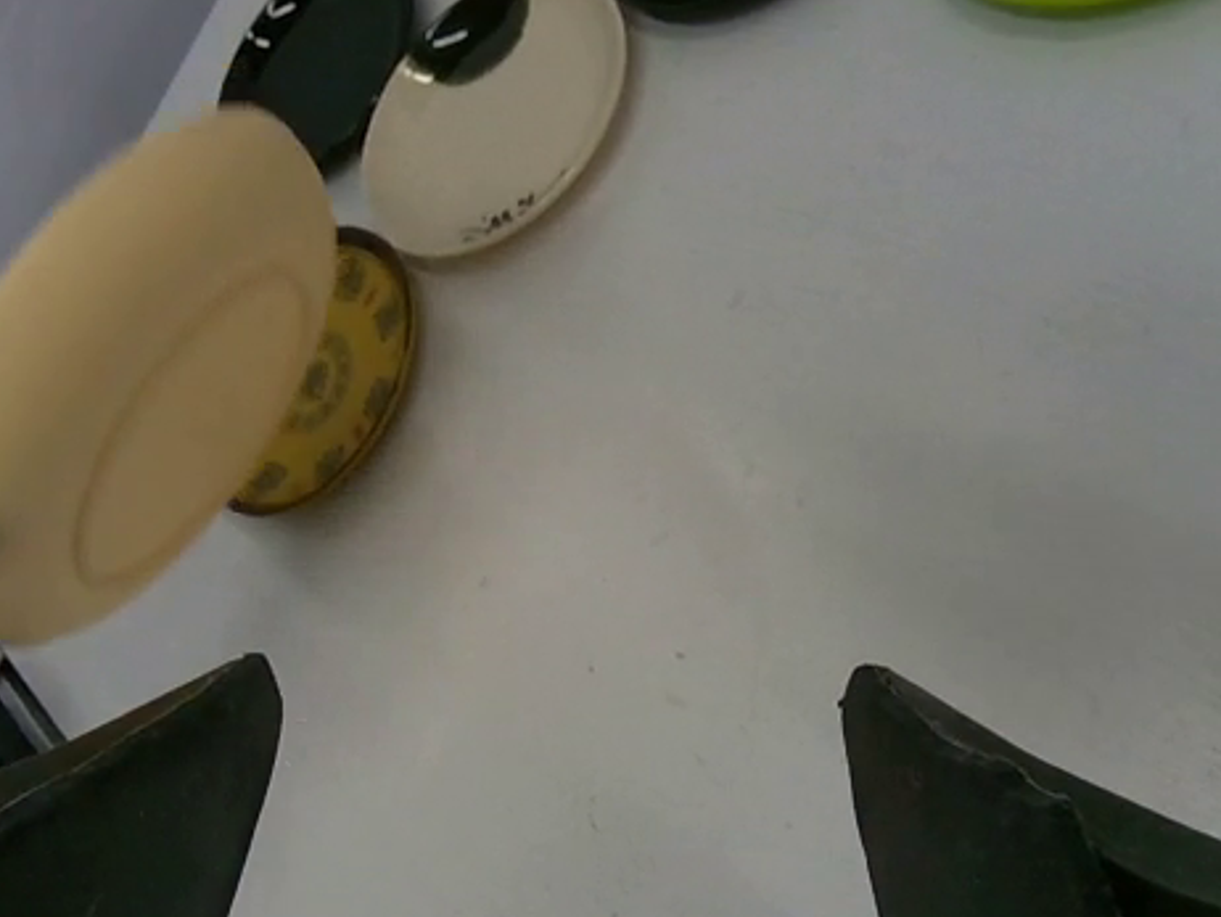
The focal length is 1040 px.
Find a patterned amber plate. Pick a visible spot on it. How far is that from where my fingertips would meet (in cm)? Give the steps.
Where the fingertips would meet: at (559, 686), depth: about 14.9 cm
Patterned amber plate: at (358, 371), depth: about 50.1 cm
Ahead = object depth - fingertip depth = 50.1 - 14.9 = 35.2 cm
Right of the fingertips: about -11.2 cm
Down from the fingertips: about -11.3 cm
Straight-line distance = sqrt(ahead^2 + right^2 + down^2) = sqrt(35.2^2 + (-11.2)^2 + (-11.3)^2) = 38.6 cm
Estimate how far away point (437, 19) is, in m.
0.517
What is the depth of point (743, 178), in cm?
41.0
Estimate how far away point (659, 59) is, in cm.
45.1
